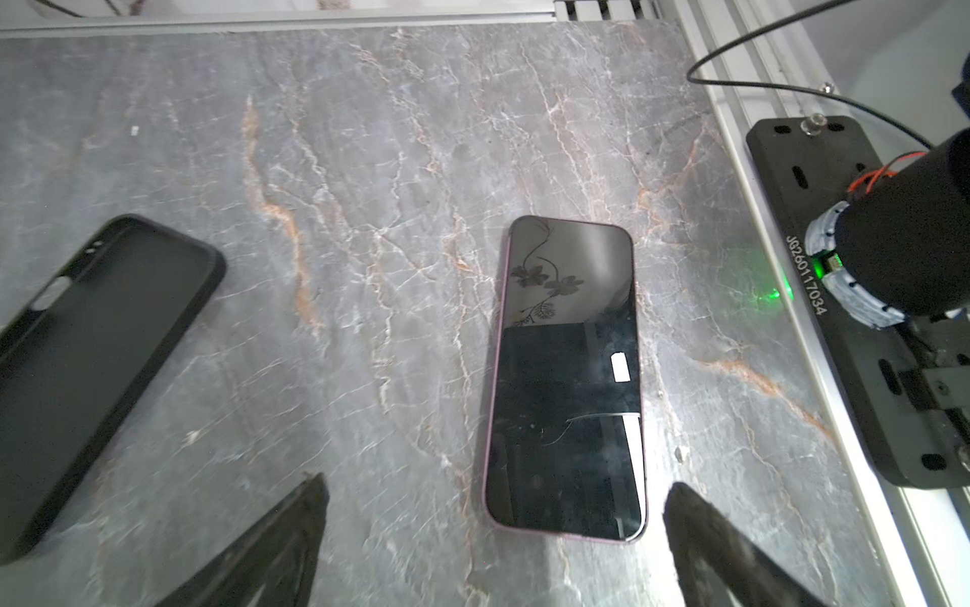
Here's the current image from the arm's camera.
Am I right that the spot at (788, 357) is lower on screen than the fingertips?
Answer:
No.
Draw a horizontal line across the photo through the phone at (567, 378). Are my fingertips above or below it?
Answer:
Below.
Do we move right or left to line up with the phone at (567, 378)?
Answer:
Right.
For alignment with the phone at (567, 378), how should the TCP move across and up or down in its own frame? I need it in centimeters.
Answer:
Right 3.7 cm, down 2.1 cm.
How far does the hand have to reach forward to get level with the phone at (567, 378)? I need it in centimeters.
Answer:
Roughly 7.2 cm.
